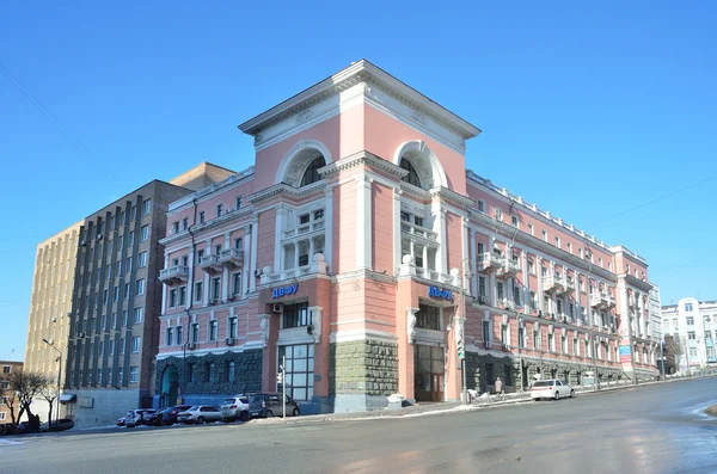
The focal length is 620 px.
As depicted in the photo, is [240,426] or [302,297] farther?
[302,297]

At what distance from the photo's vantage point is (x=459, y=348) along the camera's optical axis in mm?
43469

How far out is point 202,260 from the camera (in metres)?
55.3

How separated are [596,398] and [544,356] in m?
17.1

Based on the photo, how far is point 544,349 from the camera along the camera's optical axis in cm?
5856

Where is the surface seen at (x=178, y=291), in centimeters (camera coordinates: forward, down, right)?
(5966, 527, -1726)

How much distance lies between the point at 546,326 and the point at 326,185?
28.4 meters

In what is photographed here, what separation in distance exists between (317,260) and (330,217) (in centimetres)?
330

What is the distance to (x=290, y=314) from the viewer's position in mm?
44969

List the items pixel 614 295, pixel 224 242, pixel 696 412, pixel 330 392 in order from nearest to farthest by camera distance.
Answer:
pixel 696 412, pixel 330 392, pixel 224 242, pixel 614 295

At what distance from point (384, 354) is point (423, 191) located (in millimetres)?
13173

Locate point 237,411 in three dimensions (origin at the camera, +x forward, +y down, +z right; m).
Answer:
(36.66, 10.29, -7.15)

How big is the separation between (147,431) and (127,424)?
18.0 metres

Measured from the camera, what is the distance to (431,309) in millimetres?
44938

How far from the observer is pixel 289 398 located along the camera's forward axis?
4122 cm

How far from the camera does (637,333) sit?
257 ft

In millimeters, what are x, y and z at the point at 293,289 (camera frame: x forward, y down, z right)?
(42625, 3604, -4465)

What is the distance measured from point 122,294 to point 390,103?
4057 cm

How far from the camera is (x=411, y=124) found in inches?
1826

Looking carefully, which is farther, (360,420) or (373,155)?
(373,155)

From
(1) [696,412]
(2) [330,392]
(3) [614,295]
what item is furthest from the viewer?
(3) [614,295]

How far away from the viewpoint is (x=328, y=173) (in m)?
43.8
